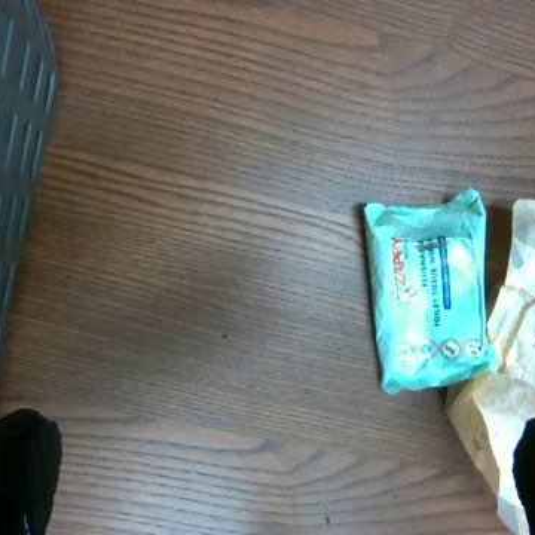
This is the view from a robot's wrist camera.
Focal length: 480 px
**Question:** How far is the teal packet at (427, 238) displaced sideways from the gripper fingers?
**Answer:** 0.09m right

**Question:** how much further forward from the fingertips to the teal packet
**Answer:** 0.21m

